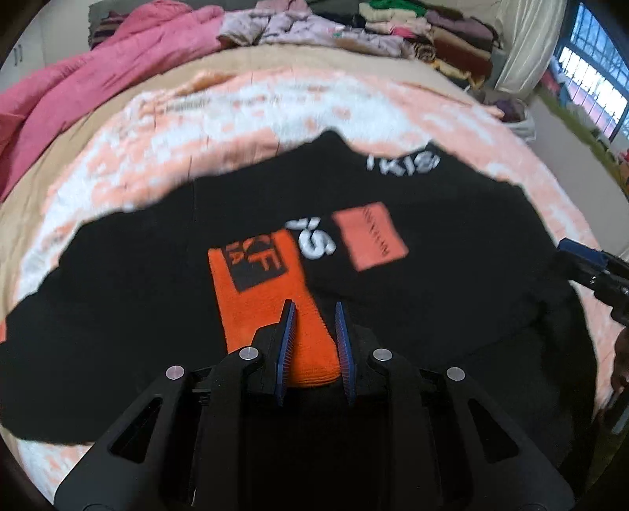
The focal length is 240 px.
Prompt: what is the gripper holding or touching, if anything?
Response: looks like the orange knit piece with the dark patch

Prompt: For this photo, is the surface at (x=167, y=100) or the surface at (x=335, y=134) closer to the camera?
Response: The surface at (x=335, y=134)

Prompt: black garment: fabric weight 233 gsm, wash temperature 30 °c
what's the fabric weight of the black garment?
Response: the black garment's fabric weight is 233 gsm.

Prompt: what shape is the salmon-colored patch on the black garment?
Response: roughly rectangular

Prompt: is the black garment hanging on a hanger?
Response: no, it's lying spread out flat.

